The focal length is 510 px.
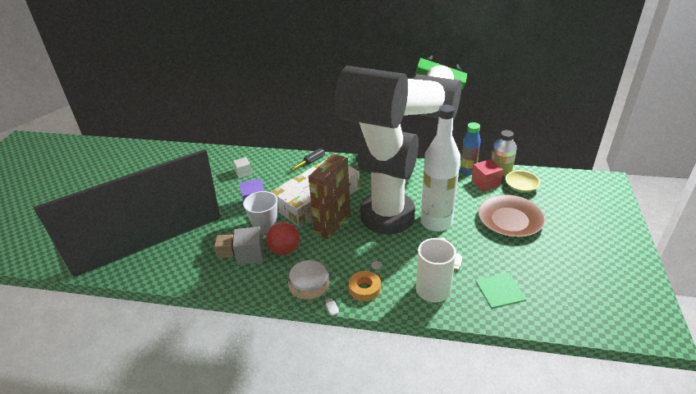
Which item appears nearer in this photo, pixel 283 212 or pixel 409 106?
pixel 409 106

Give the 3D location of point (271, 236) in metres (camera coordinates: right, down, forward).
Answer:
(-0.167, 0.086, 1.117)

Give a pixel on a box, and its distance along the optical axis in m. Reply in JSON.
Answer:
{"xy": [330, 195], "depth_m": 1.130}

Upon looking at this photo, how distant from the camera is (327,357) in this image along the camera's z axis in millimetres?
2019

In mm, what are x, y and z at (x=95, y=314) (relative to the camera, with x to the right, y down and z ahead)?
(-1096, 511, 2232)

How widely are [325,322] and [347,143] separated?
867mm

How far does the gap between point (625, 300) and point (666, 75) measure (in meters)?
1.948

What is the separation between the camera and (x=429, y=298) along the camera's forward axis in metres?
1.028

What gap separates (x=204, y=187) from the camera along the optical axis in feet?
3.830

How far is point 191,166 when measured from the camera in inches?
43.65

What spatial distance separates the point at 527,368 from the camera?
1949 mm

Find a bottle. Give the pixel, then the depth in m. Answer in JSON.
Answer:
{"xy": [441, 176], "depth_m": 1.097}

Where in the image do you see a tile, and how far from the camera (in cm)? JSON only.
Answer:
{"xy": [501, 290], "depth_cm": 104.7}

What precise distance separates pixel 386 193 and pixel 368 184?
8.00 inches

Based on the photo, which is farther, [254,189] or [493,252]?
[254,189]

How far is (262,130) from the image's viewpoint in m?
1.806

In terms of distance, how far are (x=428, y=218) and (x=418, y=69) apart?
43.2 cm

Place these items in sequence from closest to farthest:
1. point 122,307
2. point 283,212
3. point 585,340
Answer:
point 585,340, point 283,212, point 122,307

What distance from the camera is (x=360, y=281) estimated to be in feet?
3.519

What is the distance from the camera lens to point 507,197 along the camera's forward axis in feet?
4.128

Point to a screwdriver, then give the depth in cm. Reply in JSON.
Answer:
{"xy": [310, 158], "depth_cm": 141.6}
